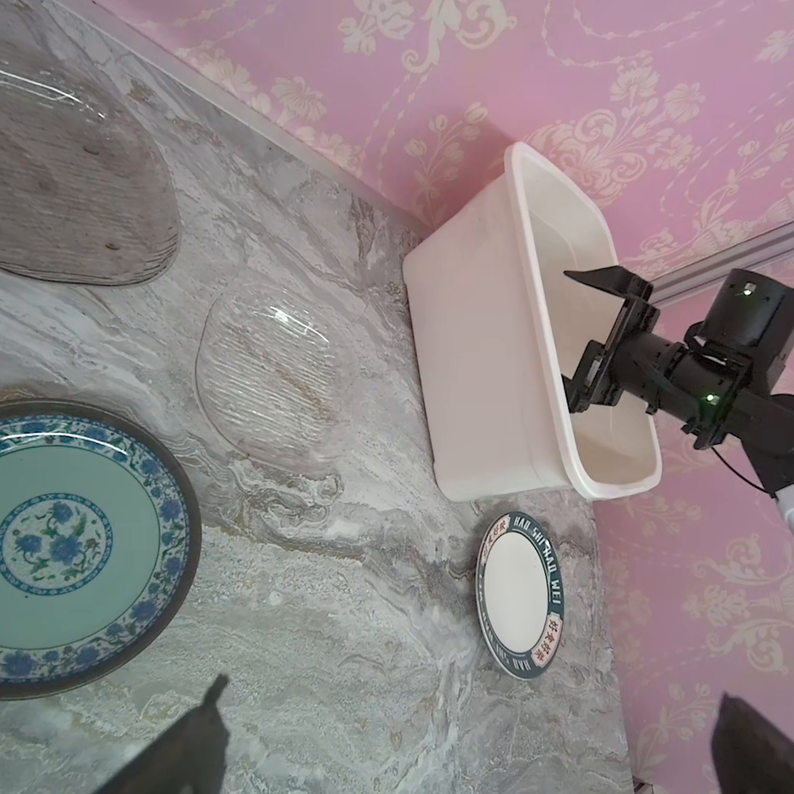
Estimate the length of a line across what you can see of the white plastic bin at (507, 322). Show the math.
Actual size: about 27.7 cm
Opposite edges: (491, 184), (552, 487)
Size in the image = sqrt((552 - 491)^2 + (487 - 184)^2) = 309 px
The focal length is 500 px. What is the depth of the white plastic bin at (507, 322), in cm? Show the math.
Distance = focal length * actual size / size in the image = 500 * 27.7 / 309 = 44.8 cm
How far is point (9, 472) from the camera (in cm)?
27.9
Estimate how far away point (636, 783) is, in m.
0.777
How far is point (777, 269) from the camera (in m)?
0.766
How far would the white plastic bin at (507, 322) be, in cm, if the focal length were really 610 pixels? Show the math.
Distance = focal length * actual size / size in the image = 610 * 27.7 / 309 = 54.7 cm
